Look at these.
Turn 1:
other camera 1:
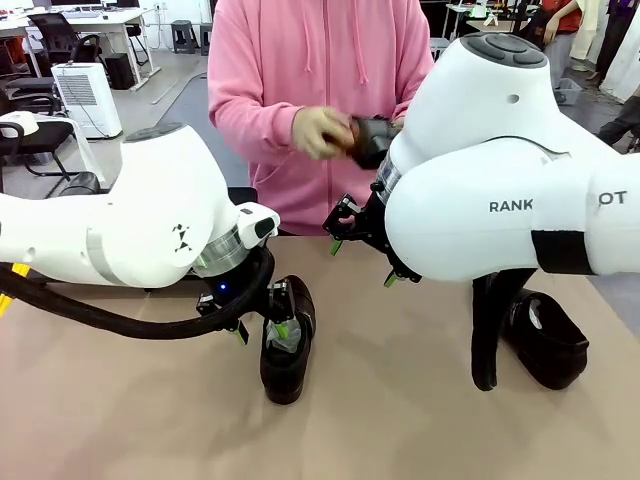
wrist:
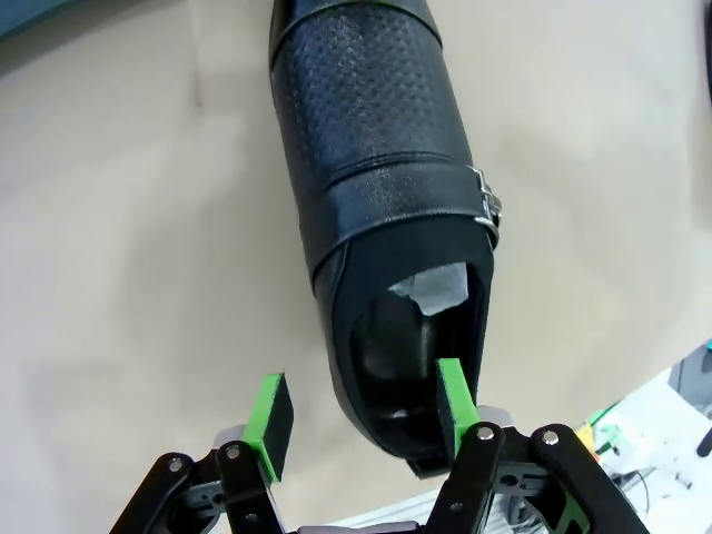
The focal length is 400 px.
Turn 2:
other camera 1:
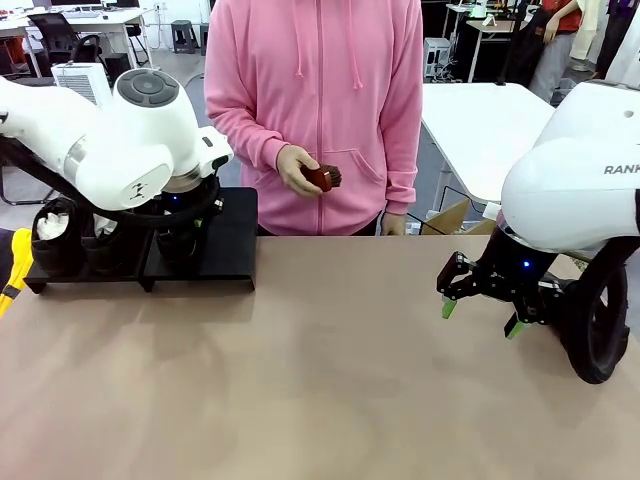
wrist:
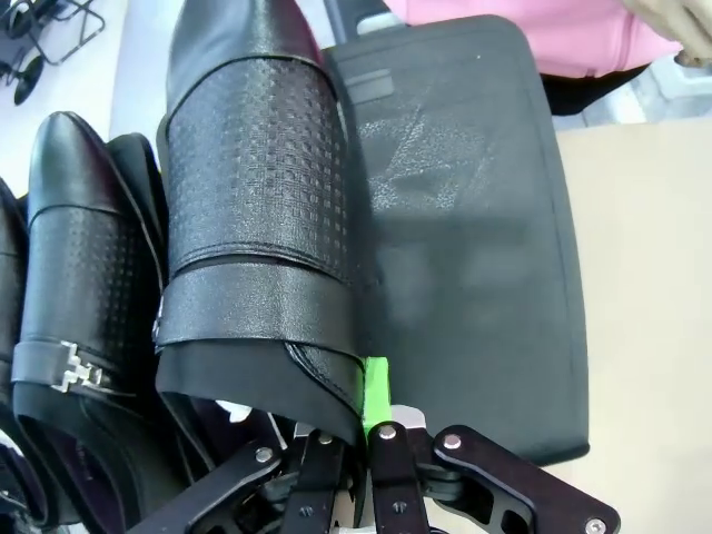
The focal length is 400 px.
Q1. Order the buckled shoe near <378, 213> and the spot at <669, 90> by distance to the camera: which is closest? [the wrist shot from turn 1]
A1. buckled shoe near <378, 213>

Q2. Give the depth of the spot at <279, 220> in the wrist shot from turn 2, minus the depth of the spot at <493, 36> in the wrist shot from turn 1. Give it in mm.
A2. -89

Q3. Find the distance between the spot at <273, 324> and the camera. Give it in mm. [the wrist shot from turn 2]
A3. 104

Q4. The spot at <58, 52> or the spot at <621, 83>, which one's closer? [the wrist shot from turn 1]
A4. spot at <58, 52>

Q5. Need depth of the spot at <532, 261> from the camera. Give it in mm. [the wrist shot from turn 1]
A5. 263

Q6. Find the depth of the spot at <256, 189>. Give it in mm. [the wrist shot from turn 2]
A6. 116

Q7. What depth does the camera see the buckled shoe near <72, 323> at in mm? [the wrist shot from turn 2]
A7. 166

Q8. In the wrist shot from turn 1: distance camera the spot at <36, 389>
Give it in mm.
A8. 201

